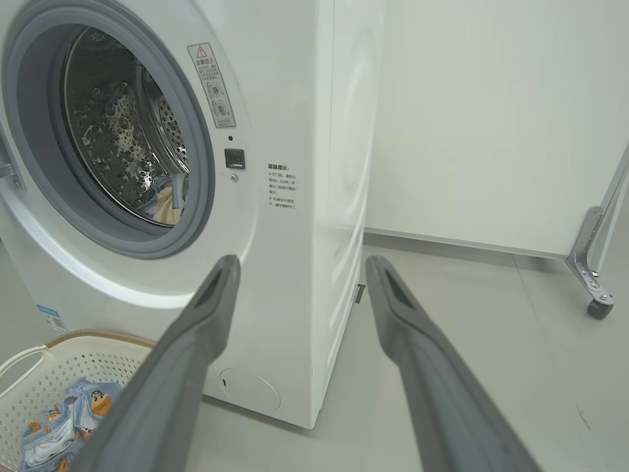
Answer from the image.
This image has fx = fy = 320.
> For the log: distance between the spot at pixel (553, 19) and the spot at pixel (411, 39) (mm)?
Around 297mm
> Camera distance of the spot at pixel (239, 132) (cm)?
Around 32.1cm
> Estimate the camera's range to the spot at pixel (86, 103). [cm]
Around 46.1cm
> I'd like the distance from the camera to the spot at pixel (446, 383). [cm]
Around 6.5cm
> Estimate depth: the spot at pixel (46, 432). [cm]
Around 42.2cm
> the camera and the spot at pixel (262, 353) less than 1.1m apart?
Yes
